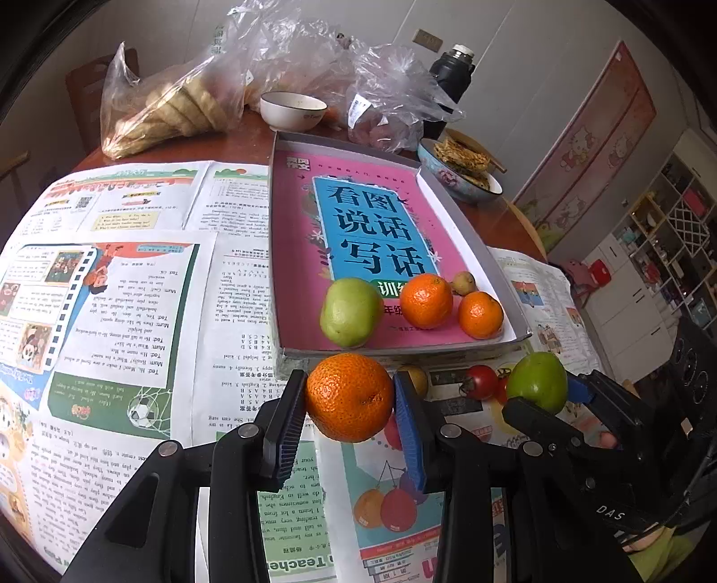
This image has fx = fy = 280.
### In a swap of the small brownish fruit at pixel <463, 283> and the green fruit at pixel <352, 312>, is the green fruit at pixel <352, 312>'s trip across the image toward the right or left?
Right.

### If you average the pixel positions of the green fruit at pixel <352, 312> and the small brownish fruit at pixel <463, 283>, is the result to the left or right of the small brownish fruit at pixel <463, 283>?
Left.

### Pushed sideways the long way to the frame's border, which border does the grey box tray at pixel <475, 251> hit, left or right?
Left.

### With scissors working up from the picture's bottom, which of the tomato at pixel <481, 381> or the small brownish fruit at pixel <463, 283> do they reach first?
The tomato.

### Under the convention that brightness falls off with distance from the lens in a depth image, which object shows up more dimly, the green fruit at pixel <352, 312> or the black flask?
The black flask.

### Turning the image 90 degrees counterclockwise, in which half would the grey box tray at pixel <475, 251> land, bottom or top?
Top.

